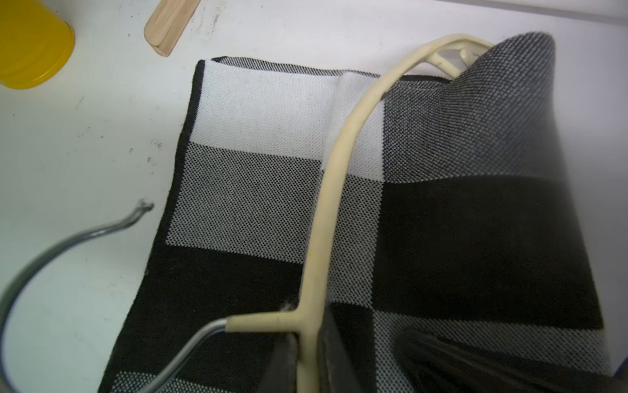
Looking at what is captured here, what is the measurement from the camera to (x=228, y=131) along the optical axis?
0.182m

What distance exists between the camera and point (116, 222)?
182mm

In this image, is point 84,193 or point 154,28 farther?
point 154,28

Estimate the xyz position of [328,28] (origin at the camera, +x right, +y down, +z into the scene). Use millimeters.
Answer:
(19, -151, 215)

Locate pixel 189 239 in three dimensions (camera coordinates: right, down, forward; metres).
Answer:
(-0.088, 0.031, 0.161)

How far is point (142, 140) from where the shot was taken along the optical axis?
7.92 inches

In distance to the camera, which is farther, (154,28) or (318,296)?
(154,28)

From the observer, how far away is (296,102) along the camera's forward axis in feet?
0.601

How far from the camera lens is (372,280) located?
5.22 inches

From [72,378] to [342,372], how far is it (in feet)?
0.688

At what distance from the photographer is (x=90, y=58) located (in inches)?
9.33

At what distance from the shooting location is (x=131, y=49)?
23.4 cm

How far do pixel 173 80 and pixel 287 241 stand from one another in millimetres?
191

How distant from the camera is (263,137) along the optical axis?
0.178 m

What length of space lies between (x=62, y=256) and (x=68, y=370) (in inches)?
3.11

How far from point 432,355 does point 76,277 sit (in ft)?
0.824

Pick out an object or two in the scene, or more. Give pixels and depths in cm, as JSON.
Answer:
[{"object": "hook", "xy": [67, 244], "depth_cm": 18.1}]
